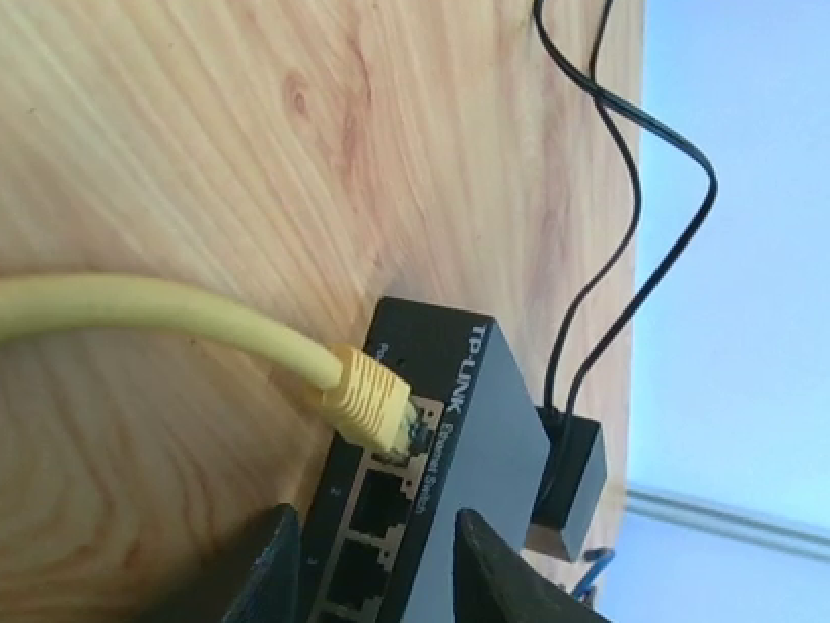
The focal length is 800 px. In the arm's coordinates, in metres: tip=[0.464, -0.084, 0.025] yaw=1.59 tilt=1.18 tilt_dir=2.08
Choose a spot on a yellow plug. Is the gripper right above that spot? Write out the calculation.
Yellow plug: at (370, 412)
Where the gripper would land: (371, 538)
Error right in the picture ≈ -0.001 m
Error up in the picture ≈ 0.027 m
Picture right, in the arm's axes = (cos(yaw), sin(yaw)) = (cos(1.59), sin(1.59)) = (-0.019, 1.000)
Picture up, in the arm's axes = (-sin(yaw), cos(yaw)) = (-1.000, -0.019)
Move = error right × picture right + error up × picture up = -0.001 × (-0.019, 1.000) + 0.027 × (-1.000, -0.019) = (-0.027, -0.002) m
Target = tip + move = (0.464, -0.084) + (-0.027, -0.002) = (0.437, -0.086) m
Distance to move = √((-0.027)² + (-0.002)²) = 0.027 m
Lined up (within 0.02 m)? 0.027 ≥ 0.02, so no
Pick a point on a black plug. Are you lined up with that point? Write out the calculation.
Black plug: at (573, 479)
Where the gripper would land: (371, 538)
Error right in the picture ≈ 0.151 m
Error up in the picture ≈ -0.055 m (as if seen from straight overhead; perspective puts the point's pixel above the landing spot)
Picture right, in the arm's axes = (cos(yaw), sin(yaw)) = (cos(1.59), sin(1.59)) = (-0.019, 1.000)
Picture up, in the arm's axes = (-sin(yaw), cos(yaw)) = (-1.000, -0.019)
Move = error right × picture right + error up × picture up = 0.151 × (-0.019, 1.000) + (-0.055) × (-1.000, -0.019) = (0.052, 0.152) m
Target = tip + move = (0.464, -0.084) + (0.052, 0.152) = (0.516, 0.068) m
Distance to move = √(0.052² + 0.152²) = 0.161 m
Lined up (within 0.02 m)? 0.161 ≥ 0.02, so no
